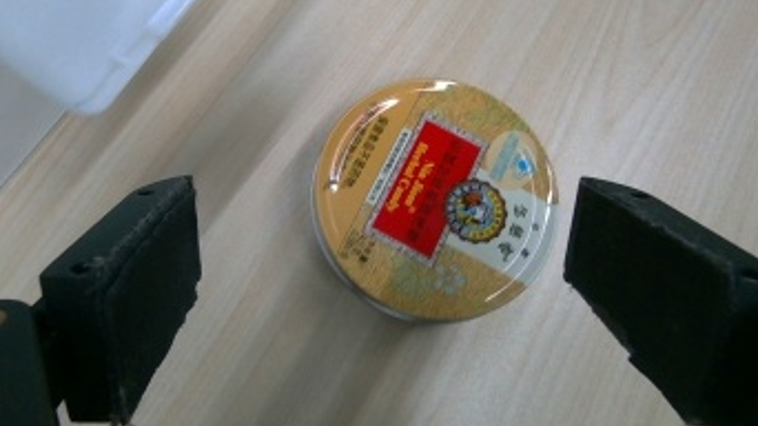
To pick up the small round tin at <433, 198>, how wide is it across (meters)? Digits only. 0.07
